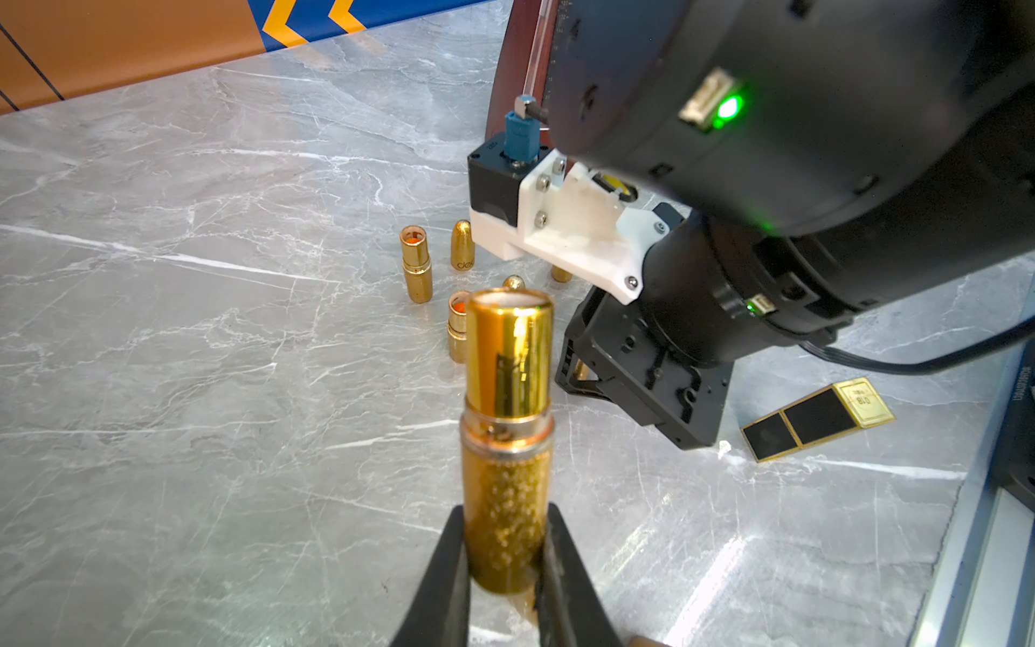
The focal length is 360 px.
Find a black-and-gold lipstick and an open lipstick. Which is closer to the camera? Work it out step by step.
Black-and-gold lipstick: at (818, 417), depth ≈ 19.7 cm
Open lipstick: at (416, 264), depth ≈ 23.7 cm
Depths: 19.7 < 23.7
Closer: black-and-gold lipstick
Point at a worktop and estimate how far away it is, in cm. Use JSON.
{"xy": [195, 392], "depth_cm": 22.2}
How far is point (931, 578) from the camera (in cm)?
21.7
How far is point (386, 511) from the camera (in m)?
0.20
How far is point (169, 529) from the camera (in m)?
0.19
